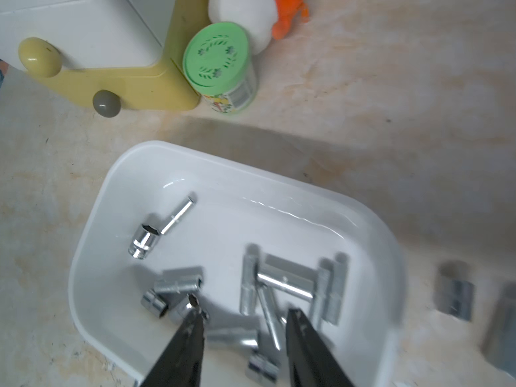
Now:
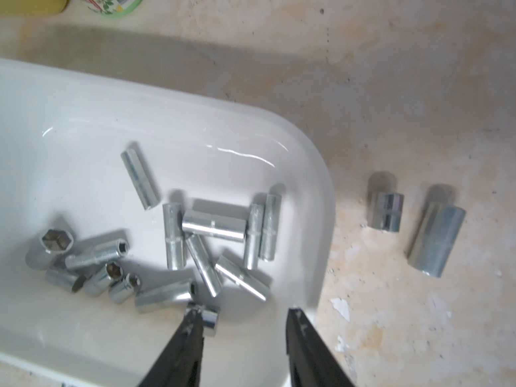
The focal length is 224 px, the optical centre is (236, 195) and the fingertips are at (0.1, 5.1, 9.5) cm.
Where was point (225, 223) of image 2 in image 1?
[296, 281]
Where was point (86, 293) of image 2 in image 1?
[171, 320]
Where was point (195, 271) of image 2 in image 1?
[262, 320]
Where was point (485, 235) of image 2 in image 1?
out of view
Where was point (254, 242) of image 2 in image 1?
[320, 304]
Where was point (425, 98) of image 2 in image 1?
[491, 198]
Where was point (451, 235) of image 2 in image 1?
out of view
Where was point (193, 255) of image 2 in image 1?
[262, 304]
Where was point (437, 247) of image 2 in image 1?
out of view
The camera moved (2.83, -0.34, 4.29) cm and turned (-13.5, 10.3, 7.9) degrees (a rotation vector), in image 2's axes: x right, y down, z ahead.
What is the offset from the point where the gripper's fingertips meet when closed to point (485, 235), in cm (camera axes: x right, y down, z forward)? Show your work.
Same point in image 1: out of view, so can't triangulate
Estimated depth ~ 16.3 cm
Right of the camera = (x - centre x) * depth / focal length = (485 - 236) * 16.3 / 224 = 18.1 cm
Down from the camera = (y - centre y) * depth / focal length = (235 - 195) * 16.3 / 224 = 2.9 cm
From the fingertips = (right, down, depth) - fingertips = (18.1, 2.9, 16.3) - (0.1, 5.1, 9.5) = (18.0, -2.2, 6.8) cm
Would the fingertips close on that exact spot? no
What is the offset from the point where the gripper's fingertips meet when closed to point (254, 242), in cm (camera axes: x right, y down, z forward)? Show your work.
Same point in image 1: (320, 304)
Lens distortion: small
With the camera's turn undone = (320, 304) rotated by (13.5, -10.3, -7.9) degrees = (281, 233)
Disparity in x = 281 - 254 = 27 px
Pixels from centre = 281 - 236 = 45 px
Depth = (focal length * move right - pixels from centre * move ahead) / disparity = (224 * 2.83 - 45 * 4.29) / 27 = (633.92 - 193.05) / 27 = 440.87 / 27 = 16.3 cm
Right of the camera = (x - centre x) * depth / focal length = (254 - 236) * 16.3 / 224 = 1.3 cm
Down from the camera = (y - centre y) * depth / focal length = (242 - 195) * 16.3 / 224 = 3.4 cm
From the fingertips = (right, down, depth) - fingertips = (1.3, 3.4, 16.3) - (0.1, 5.1, 9.5) = (1.2, -1.7, 6.8) cm
Would the fingertips close on that exact spot? no
